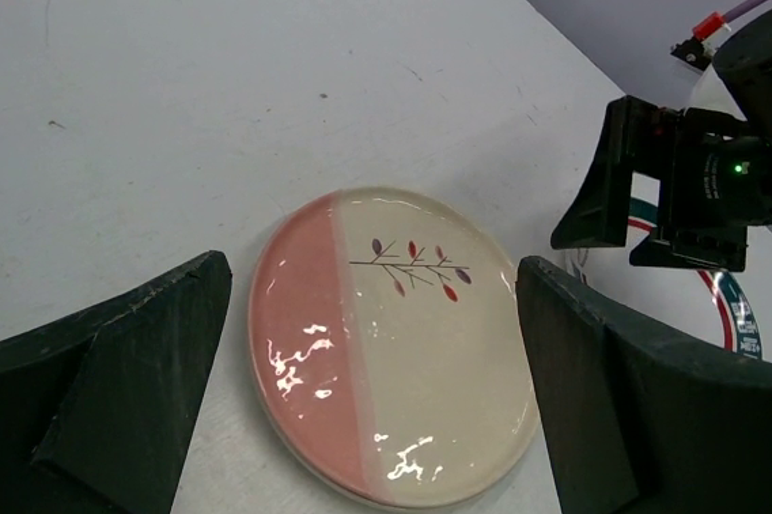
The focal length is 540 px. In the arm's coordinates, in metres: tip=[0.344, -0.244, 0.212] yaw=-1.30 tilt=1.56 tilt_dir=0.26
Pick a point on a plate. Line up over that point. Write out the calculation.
Plate: pixel (392, 370)
Where the gripper would land: (246, 445)
Gap right in the picture ≈ 0.078 m
Gap up in the picture ≈ 0.047 m
Picture right, in the arm's axes = (cos(yaw), sin(yaw)) = (cos(-1.30), sin(-1.30)) = (0.267, -0.964)
Picture up, in the arm's axes = (-sin(yaw), cos(yaw)) = (0.964, 0.267)
Move = gap right × picture right + gap up × picture up = 0.078 × (0.267, -0.964) + 0.047 × (0.964, 0.267) = (0.066, -0.063) m
New position = tip + move = (0.344, -0.244) + (0.066, -0.063) = (0.410, -0.307) m
Length of the move = √(0.066² + (-0.063)²) = 0.091 m
Lined up already (within 0.02 m)? 0.091 ≥ 0.02, so no
